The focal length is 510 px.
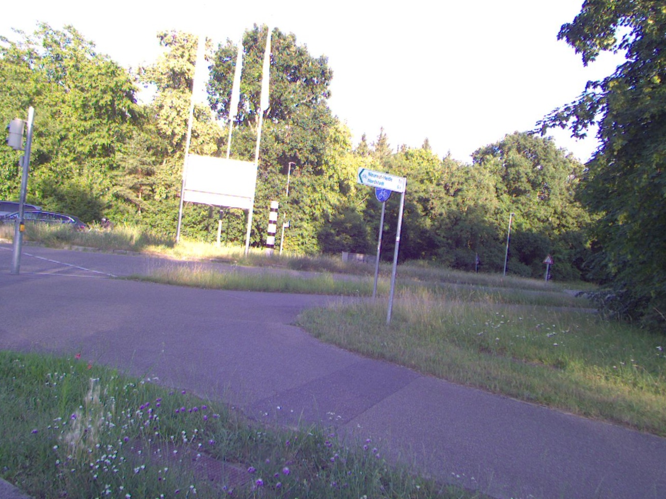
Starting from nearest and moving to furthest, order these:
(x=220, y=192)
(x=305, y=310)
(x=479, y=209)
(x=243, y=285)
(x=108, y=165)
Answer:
(x=305, y=310)
(x=243, y=285)
(x=220, y=192)
(x=108, y=165)
(x=479, y=209)

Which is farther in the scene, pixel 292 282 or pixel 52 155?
pixel 52 155

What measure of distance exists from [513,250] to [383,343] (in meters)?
68.7

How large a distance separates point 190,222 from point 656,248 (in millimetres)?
39394

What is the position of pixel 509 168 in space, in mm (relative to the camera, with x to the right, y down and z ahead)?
(25145, -11179, 73407)

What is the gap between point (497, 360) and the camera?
23.3 ft

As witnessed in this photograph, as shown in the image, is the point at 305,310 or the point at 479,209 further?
the point at 479,209

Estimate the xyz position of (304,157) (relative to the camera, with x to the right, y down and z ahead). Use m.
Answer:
(-2.90, -8.97, 51.23)

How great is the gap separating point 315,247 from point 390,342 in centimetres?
4333

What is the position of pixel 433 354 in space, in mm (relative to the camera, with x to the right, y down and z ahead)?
(1354, 1371, 6889)

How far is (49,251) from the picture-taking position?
55.9 feet

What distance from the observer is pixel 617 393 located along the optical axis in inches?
238

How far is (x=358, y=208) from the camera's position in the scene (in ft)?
204

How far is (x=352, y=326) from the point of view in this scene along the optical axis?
329 inches

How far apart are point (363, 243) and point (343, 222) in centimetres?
296

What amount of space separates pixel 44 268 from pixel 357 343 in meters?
9.70

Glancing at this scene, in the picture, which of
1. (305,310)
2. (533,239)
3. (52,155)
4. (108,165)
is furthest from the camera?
(533,239)

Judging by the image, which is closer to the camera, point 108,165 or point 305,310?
point 305,310

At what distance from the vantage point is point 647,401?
576 centimetres

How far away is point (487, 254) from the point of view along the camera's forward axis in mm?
66782

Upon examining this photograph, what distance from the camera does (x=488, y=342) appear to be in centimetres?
812

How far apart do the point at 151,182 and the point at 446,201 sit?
3769 centimetres

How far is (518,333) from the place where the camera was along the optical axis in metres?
9.32
